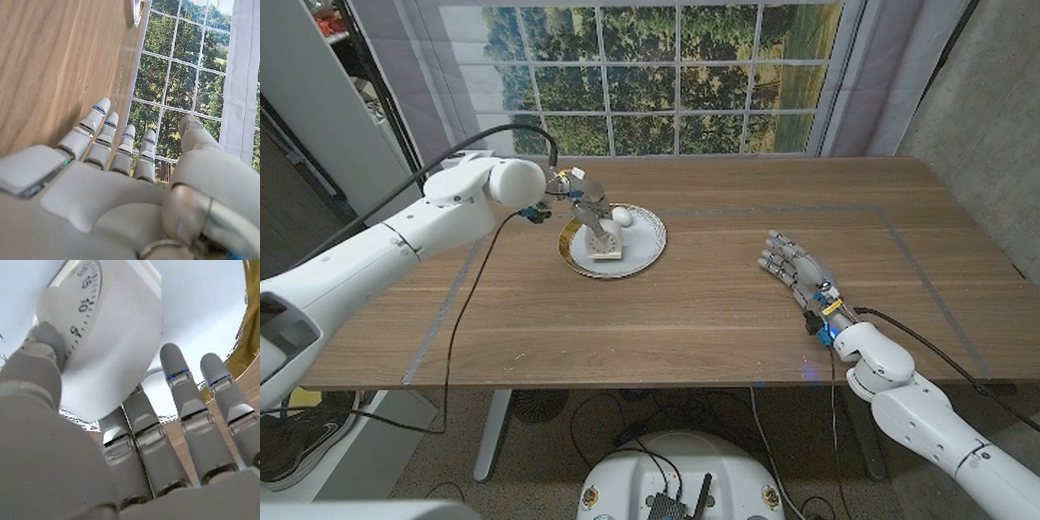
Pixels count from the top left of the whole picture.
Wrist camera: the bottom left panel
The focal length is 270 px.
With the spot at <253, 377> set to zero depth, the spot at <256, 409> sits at 2.0in.
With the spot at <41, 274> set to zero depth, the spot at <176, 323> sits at 1.7in.
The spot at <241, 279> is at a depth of 8.8in.
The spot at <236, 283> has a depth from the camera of 8.8in.
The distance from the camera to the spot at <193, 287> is 8.8in.
